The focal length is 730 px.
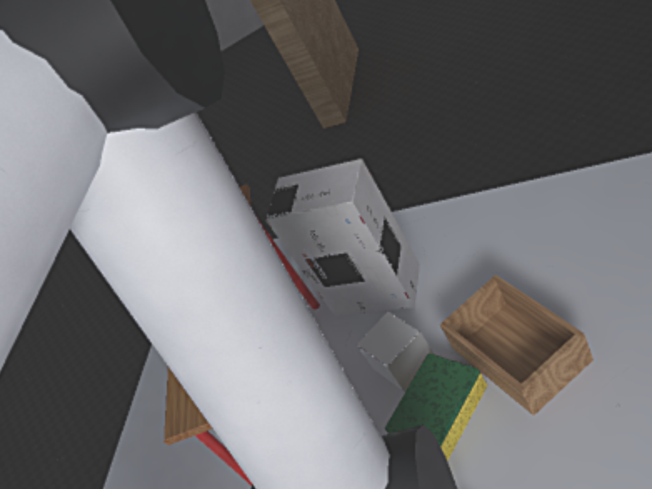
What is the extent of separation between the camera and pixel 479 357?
64.9 cm

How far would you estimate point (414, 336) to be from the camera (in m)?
0.687

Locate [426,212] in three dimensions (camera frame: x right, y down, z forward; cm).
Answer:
(11.6, -3.6, 85.7)

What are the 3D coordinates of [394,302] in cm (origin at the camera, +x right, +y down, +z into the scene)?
(7.1, 6.2, 77.1)

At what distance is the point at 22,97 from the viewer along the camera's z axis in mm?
236

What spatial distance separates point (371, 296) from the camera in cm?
76.9

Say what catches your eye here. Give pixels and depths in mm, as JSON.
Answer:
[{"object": "block", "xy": [394, 349], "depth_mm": 686}, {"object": "sponge", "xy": [439, 401], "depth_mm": 649}, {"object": "box", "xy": [346, 239], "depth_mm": 706}, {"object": "tray", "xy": [517, 342], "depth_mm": 685}]

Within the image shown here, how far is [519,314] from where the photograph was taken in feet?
2.314

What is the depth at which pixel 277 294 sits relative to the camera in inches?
13.08

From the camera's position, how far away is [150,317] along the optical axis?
318 mm

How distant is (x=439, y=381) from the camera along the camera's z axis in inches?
26.10
